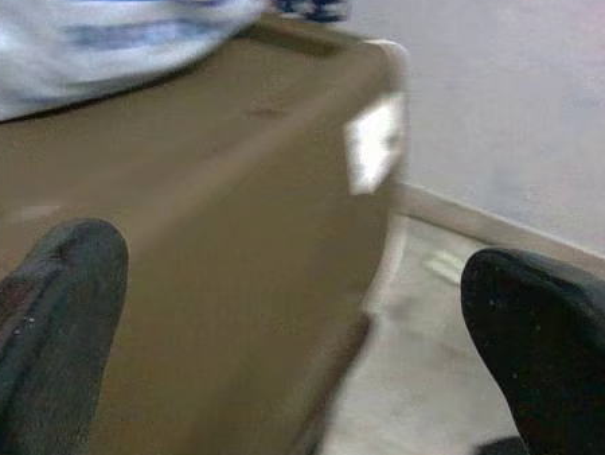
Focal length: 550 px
- How much distance separates the camera from the point at (303, 113)? (Unit: millimeters) Roughly is fine.
- The point at (303, 113) sits 296mm from the camera.
- What's the depth of the point at (274, 142) in this frame? (Unit: millimeters) Roughly is fine.
- Seen from the camera, the point at (274, 142) lies at a depth of 267mm.
- For this image, determine the depth of the point at (307, 132). (Unit: millimeters) Roughly is fine.
- The range from the camera to the point at (307, 132) is 294mm.
- Can you tell how far the point at (78, 7) is from the camera? (Unit: millimeters) Roughly is fine.
- In this image, the depth of the point at (78, 7) is roughly 257mm.
- What's the depth of the point at (559, 417) in this frame? (Unit: millimeters) Roughly is fine.
- The camera sees the point at (559, 417) at a depth of 76mm.
